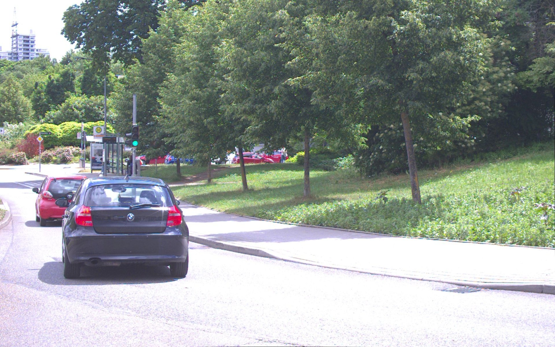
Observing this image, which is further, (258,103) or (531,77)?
(531,77)

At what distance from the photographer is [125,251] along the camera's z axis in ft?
41.8

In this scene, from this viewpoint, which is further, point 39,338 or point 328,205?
point 328,205

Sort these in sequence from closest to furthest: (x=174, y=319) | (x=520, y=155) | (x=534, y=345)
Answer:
(x=534, y=345), (x=174, y=319), (x=520, y=155)

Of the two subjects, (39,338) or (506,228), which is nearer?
(39,338)

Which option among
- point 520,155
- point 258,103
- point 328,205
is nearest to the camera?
point 328,205

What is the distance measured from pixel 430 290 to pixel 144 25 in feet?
190

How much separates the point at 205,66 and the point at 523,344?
31.6 metres

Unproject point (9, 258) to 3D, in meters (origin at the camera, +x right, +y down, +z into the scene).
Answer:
(-4.76, 1.57, 17.68)

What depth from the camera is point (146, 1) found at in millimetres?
65125

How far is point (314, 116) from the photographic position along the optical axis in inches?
1228

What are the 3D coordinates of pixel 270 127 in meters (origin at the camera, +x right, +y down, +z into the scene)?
(-0.19, -1.41, 33.04)

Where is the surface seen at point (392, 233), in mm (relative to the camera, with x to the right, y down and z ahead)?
(2459, 1328, 20766)

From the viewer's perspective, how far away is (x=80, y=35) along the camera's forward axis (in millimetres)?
66088

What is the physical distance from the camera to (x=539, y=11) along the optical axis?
36855mm

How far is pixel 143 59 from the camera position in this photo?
67.1 m

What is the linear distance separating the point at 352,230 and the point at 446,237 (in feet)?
12.8

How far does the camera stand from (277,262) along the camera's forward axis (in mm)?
16842

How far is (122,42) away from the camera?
66042 millimetres

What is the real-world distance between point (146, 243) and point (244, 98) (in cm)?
1988

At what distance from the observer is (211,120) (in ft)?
128

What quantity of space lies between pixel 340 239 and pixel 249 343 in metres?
11.7

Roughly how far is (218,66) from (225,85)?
1.53m
